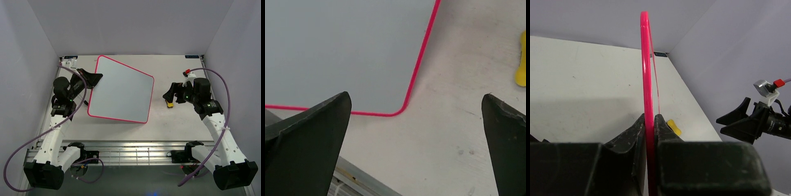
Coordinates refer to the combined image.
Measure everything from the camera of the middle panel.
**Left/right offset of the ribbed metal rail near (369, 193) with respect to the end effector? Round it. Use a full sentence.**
The left/right displacement of the ribbed metal rail near (369, 193) relative to the tool tip is 9 cm left.

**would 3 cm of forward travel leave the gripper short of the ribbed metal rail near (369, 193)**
nope

